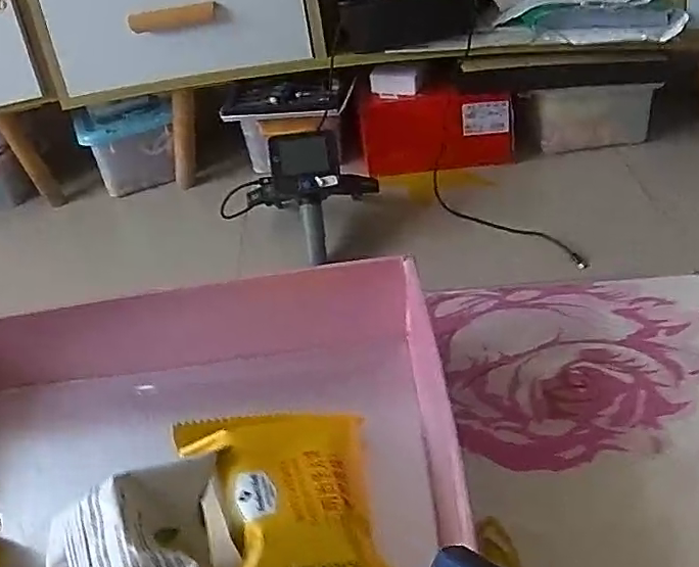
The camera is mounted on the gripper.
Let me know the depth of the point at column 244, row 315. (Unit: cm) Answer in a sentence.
From the viewpoint of this photo, the point at column 244, row 315 is 34.1 centimetres away.
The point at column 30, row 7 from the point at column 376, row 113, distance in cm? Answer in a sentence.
The point at column 376, row 113 lies at a distance from the point at column 30, row 7 of about 51.3 centimetres.
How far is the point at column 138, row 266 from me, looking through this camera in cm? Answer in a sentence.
The picture puts the point at column 138, row 266 at a depth of 102.5 centimetres.
